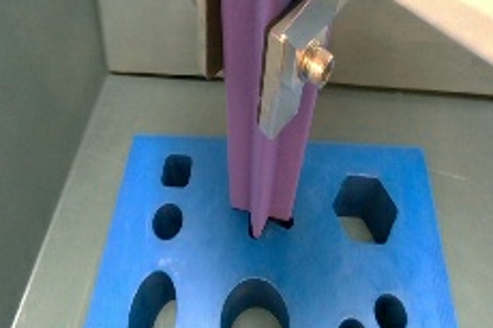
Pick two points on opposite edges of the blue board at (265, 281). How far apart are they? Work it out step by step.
Real size ≈ 22.3 cm
Edge pixels: (97, 281), (446, 281)
Size in the image = 446 - 97 = 349 px
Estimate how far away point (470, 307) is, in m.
0.242
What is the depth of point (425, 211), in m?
0.225
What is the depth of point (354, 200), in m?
0.262
